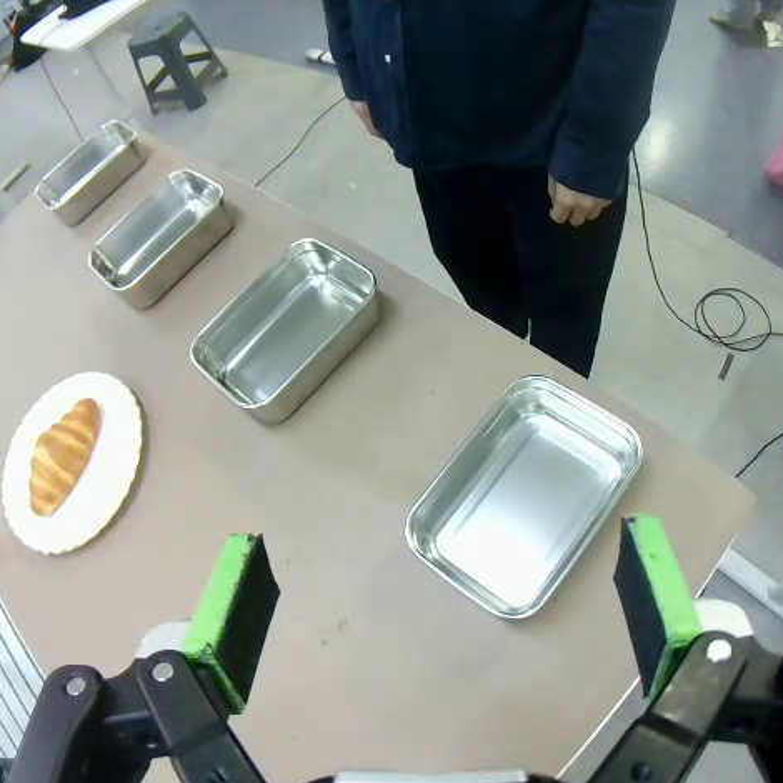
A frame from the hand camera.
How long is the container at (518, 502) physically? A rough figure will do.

184 mm.

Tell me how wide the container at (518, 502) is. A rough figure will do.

129 mm.

